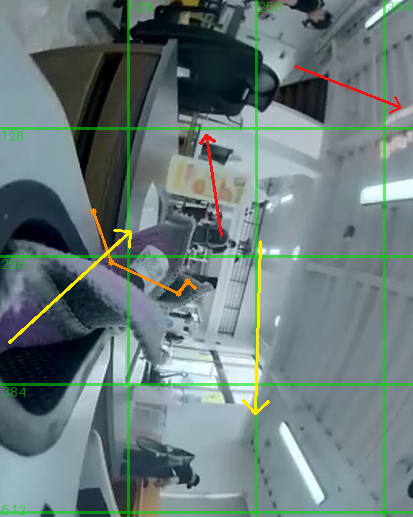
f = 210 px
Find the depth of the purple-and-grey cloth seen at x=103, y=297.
In camera coordinates, the purple-and-grey cloth seen at x=103, y=297 has a depth of 0.07 m.
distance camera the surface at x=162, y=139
The distance from the camera to the surface at x=162, y=139 comes out to 0.38 m.
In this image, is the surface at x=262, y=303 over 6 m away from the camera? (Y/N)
N
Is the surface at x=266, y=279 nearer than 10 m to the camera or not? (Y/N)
Y
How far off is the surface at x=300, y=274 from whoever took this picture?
From where the picture was taken, the surface at x=300, y=274 is about 3.20 m away.
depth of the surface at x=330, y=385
Looking through the camera, the surface at x=330, y=385 is about 2.08 m away.
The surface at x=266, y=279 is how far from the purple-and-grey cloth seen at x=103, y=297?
The surface at x=266, y=279 lies at a distance from the purple-and-grey cloth seen at x=103, y=297 of about 4.49 m.
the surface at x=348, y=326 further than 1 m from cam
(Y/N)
Y
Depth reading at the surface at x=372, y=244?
From the viewpoint of this photo, the surface at x=372, y=244 is 2.15 m away.
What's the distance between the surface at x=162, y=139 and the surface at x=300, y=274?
The surface at x=162, y=139 and the surface at x=300, y=274 sit about 3.28 m from each other.
